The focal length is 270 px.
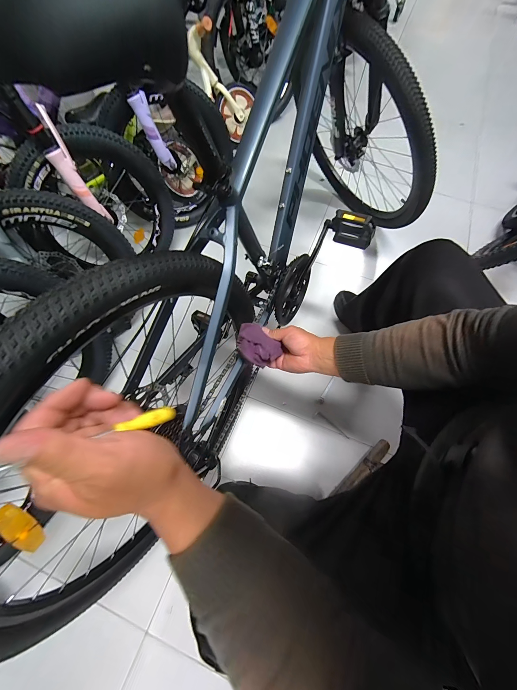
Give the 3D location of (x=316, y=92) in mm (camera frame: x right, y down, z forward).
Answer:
(110, -483, 524)

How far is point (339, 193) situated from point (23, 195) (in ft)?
3.70

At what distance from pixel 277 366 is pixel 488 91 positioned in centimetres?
216.0

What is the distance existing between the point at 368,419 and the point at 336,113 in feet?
2.90

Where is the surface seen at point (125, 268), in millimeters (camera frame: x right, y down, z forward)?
(-146, -85, 301)

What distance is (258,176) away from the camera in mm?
1191

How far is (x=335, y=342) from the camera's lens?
1.583 feet

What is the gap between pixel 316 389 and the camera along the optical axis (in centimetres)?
84.4

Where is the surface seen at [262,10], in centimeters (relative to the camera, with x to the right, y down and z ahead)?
(1.6, -140.2, 114.8)

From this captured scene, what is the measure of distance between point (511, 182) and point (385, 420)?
136.7 centimetres

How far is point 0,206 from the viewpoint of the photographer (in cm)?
59.3

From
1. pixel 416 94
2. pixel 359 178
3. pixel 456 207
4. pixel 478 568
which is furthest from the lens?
pixel 456 207

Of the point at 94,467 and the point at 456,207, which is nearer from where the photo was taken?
the point at 94,467

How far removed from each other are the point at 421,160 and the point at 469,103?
4.352ft

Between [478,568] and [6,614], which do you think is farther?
[6,614]

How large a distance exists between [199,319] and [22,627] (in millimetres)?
602

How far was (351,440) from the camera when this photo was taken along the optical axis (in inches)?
32.25

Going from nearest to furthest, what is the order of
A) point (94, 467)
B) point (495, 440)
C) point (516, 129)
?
point (94, 467), point (495, 440), point (516, 129)

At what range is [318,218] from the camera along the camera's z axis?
118.4cm

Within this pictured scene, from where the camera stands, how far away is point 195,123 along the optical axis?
307 millimetres

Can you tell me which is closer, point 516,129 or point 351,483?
point 351,483

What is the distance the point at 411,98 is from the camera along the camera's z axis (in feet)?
2.13

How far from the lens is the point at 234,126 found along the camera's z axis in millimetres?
1250
